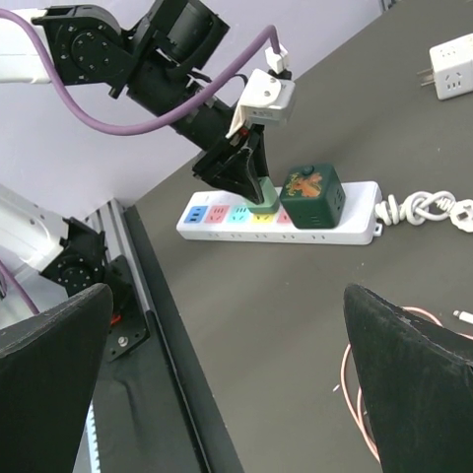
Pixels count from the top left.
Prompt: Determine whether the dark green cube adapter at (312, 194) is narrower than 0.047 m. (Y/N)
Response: N.

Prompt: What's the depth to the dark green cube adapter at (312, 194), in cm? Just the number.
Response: 42.6

